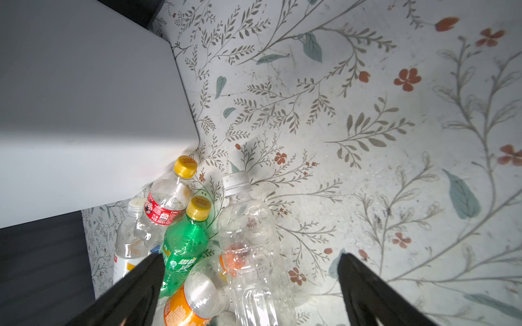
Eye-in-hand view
Is the green bottle right of the claw? Answer: Nope
Which side of the gripper jaws is the red label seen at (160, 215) on in the image, right or left? Answer: Left
